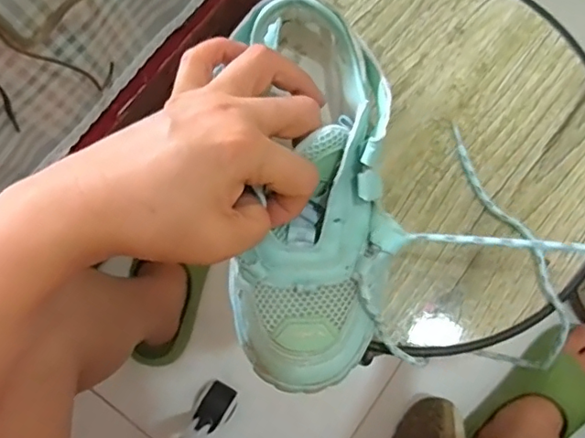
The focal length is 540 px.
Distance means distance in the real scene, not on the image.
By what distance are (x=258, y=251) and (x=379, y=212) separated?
7.0 cm

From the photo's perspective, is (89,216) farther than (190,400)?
No

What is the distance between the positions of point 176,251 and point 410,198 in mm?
181

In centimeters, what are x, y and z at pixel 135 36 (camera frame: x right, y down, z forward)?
(-14.5, -17.0, 49.9)

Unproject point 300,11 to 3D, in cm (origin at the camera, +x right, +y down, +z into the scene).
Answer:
(0.5, -11.7, 29.9)

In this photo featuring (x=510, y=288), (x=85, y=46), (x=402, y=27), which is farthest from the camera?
(x=85, y=46)

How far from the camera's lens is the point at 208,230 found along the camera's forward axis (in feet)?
0.81

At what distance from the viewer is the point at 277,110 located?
0.868ft

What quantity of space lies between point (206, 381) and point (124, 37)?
46.6 centimetres

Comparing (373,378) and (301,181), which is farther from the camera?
(373,378)

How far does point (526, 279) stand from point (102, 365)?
338 millimetres

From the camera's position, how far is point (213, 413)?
2.252 feet

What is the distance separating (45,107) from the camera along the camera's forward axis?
45.9 centimetres

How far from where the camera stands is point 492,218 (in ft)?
1.18

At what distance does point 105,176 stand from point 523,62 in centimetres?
30.4

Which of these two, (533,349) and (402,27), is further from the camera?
(533,349)

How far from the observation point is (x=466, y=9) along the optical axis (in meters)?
0.39

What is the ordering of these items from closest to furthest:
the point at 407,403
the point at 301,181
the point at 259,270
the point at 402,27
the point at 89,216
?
the point at 89,216 → the point at 301,181 → the point at 259,270 → the point at 402,27 → the point at 407,403

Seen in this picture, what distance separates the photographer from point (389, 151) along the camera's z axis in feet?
1.22

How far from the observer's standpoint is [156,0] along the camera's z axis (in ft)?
1.60

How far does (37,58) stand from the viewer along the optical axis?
0.42m

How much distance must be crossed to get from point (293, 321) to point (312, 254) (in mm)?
38

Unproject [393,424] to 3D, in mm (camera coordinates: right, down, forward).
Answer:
(136, 278, 727)
